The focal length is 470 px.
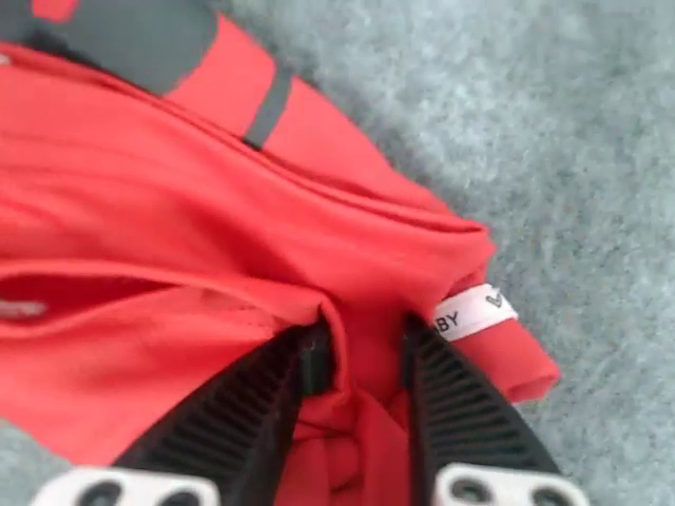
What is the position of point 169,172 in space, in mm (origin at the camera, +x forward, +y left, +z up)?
(103, 39, 18)

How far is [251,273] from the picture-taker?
11.4 cm

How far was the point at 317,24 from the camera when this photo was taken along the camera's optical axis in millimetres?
101

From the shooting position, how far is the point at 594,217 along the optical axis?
12.5cm

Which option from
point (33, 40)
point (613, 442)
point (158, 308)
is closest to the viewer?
point (33, 40)

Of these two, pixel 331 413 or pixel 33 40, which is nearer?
pixel 33 40

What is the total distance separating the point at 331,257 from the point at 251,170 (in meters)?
0.028

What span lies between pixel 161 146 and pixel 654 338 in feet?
0.471

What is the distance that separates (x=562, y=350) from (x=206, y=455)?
3.99 inches

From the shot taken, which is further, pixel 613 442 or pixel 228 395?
pixel 613 442

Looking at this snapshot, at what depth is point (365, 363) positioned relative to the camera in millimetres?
126

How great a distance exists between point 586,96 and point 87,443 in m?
0.146

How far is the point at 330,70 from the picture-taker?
0.341 feet

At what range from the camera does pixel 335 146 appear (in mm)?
106

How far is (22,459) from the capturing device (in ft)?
0.395

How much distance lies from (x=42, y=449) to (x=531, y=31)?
6.15 inches

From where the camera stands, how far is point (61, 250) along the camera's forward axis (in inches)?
4.07

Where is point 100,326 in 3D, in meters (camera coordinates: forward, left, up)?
(0.111, 0.057, -0.017)

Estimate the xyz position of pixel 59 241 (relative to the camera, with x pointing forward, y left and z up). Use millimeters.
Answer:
(103, 62, 3)

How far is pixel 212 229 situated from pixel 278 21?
0.047 metres

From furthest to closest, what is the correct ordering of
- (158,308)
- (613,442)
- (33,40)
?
(613,442) > (158,308) > (33,40)

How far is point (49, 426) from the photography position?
11.2 cm

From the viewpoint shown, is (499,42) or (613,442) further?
(613,442)
